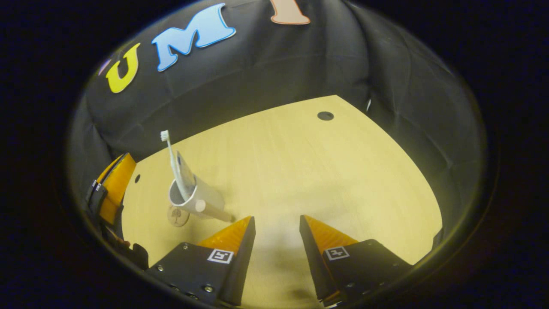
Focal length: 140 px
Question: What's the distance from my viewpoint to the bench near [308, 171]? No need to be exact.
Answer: 30 centimetres

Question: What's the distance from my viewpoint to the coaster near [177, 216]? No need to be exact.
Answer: 27 centimetres

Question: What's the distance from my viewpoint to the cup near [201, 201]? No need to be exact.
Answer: 18 centimetres

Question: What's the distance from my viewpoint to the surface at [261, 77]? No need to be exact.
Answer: 43 centimetres

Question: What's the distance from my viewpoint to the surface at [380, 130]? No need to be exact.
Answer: 34 centimetres

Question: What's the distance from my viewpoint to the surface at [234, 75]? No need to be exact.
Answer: 39 centimetres

